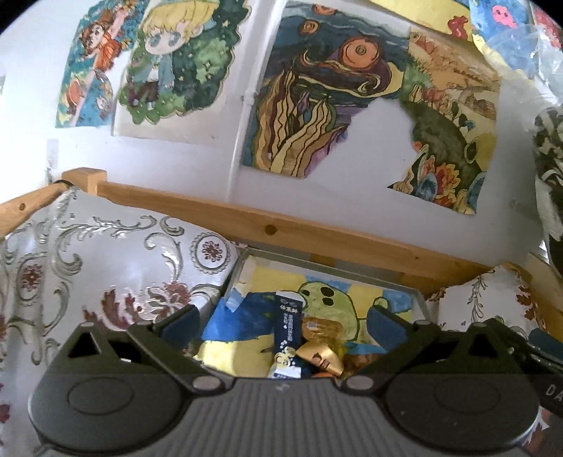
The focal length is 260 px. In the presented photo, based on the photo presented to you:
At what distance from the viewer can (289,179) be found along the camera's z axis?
1.618 ft

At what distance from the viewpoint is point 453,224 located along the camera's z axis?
0.505 m

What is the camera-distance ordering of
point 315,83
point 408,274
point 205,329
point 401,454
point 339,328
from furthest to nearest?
point 408,274, point 315,83, point 339,328, point 205,329, point 401,454

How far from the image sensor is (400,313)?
455 millimetres

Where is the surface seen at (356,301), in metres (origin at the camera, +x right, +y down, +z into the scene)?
(0.134, 0.104, 0.459)

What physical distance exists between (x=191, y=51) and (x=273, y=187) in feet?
1.121

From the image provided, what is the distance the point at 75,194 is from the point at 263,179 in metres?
0.350

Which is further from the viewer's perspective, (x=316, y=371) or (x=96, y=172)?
(x=96, y=172)

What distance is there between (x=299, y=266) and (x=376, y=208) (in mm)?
197

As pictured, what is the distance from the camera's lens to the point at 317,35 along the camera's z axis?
0.380 metres

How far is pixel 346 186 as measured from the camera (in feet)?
1.619

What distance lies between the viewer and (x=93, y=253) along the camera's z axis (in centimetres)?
27.9

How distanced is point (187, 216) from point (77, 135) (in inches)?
16.08

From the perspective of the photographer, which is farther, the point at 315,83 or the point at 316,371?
the point at 315,83

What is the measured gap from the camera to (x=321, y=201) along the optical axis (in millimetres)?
507

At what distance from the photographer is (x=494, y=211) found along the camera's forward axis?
484mm

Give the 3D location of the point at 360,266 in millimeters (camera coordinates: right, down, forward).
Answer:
(146, 43, 482)

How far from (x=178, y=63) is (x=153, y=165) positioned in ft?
0.736

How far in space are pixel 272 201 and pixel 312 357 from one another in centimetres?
31.0

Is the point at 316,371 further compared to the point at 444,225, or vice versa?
the point at 444,225

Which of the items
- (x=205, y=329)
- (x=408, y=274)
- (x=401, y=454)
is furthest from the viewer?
(x=408, y=274)

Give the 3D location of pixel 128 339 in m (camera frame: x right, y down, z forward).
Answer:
(-0.056, 0.034, 0.077)

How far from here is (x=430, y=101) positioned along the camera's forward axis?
16.14 inches
